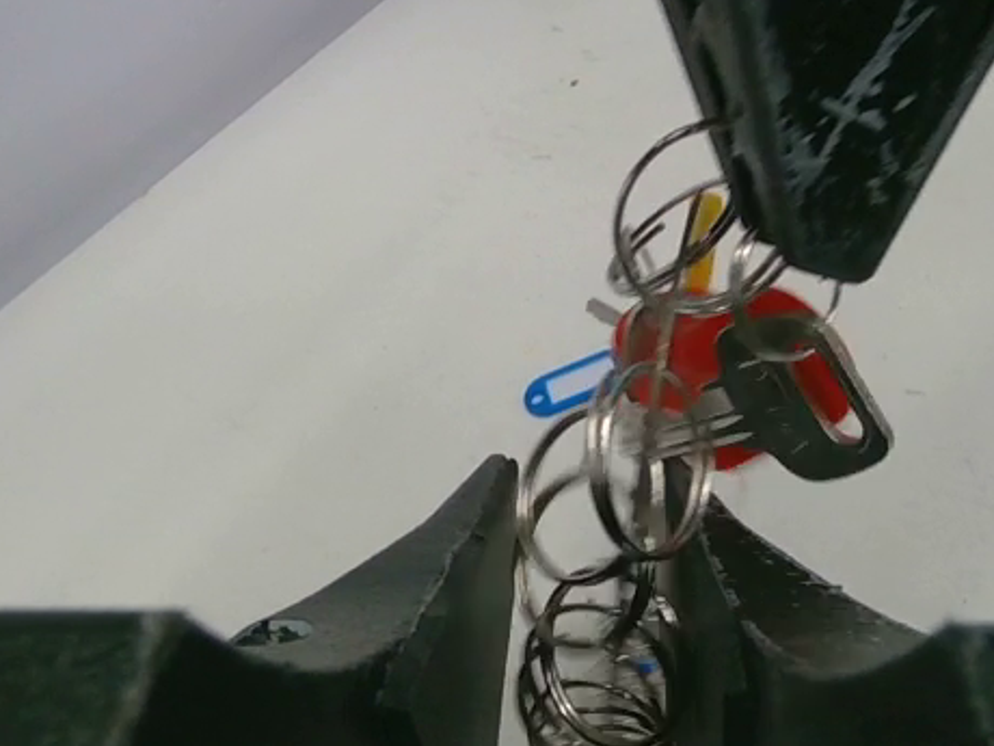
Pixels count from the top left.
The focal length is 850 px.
[request] In the camera image, which side of the black-tagged key at (x=783, y=420) is the hand on: right or left?
[reply] Left.
[request] Tell me if the gripper is on the right or left side of the red-tagged key at (x=696, y=366) as shown in the photo.
[reply] Left.
